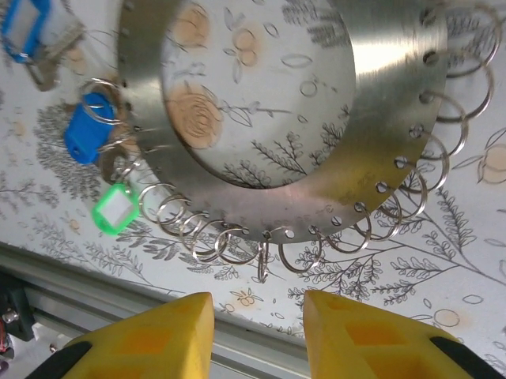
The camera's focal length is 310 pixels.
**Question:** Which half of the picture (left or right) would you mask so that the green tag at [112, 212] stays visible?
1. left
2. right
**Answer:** 2.

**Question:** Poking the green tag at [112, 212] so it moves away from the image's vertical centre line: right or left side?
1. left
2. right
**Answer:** 2.

